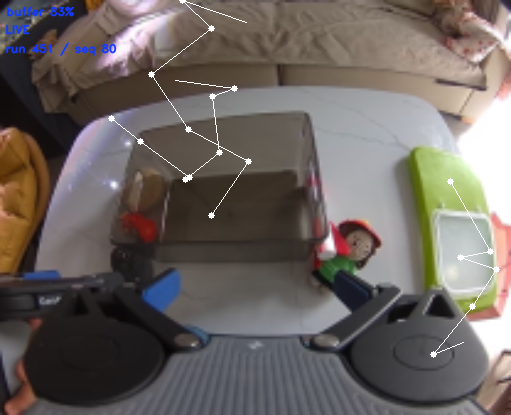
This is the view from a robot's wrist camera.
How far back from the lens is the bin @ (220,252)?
~13.4 inches
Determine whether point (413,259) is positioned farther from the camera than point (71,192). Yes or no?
no
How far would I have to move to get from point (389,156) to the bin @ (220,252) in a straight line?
~16.0 inches
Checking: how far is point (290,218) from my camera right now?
~16.6 inches
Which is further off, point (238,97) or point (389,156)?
point (238,97)
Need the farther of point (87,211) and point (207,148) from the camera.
point (87,211)
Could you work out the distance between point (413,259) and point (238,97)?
~21.8 inches
